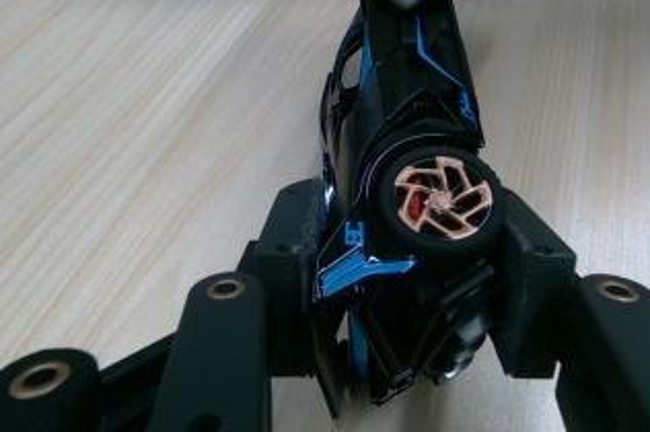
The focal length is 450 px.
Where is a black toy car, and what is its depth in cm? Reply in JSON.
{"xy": [412, 192], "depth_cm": 7.9}
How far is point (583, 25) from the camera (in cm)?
19.8
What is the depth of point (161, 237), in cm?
15.3
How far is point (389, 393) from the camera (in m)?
0.087
